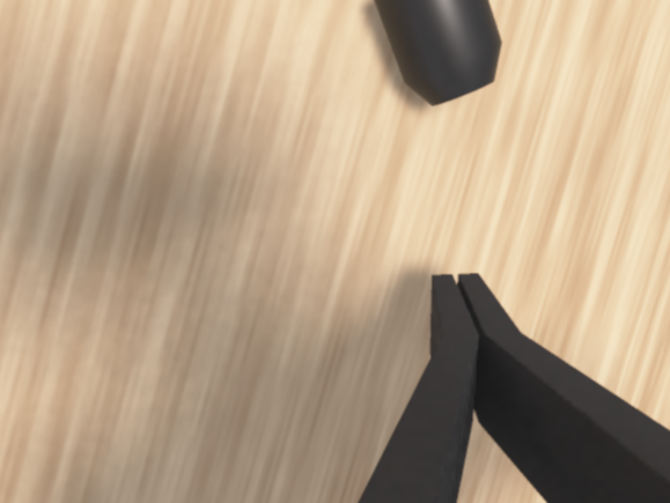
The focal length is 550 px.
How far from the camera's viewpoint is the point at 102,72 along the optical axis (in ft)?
0.37

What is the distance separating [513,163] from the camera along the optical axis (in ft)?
0.47

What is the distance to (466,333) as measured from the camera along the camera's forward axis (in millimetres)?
98

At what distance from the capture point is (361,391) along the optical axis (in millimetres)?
139

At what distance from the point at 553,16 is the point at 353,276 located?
84 mm

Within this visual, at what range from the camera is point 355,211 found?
13.2 cm

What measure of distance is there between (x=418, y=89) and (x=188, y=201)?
5.6 cm

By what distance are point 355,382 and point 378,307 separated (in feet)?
0.07

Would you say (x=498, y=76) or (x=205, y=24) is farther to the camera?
(x=498, y=76)

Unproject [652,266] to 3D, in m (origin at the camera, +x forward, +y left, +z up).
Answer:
(0.160, -0.092, -0.004)

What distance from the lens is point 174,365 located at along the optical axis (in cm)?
12.5

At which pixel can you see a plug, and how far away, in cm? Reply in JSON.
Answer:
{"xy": [439, 29], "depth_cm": 10.9}

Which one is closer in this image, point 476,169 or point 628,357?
point 476,169

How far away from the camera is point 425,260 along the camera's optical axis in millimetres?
139

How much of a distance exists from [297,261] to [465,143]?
0.168 ft

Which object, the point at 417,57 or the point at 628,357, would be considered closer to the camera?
the point at 417,57

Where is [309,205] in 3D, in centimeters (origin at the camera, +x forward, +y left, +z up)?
(12.9, 0.6, 1.1)

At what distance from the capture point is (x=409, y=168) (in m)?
0.13
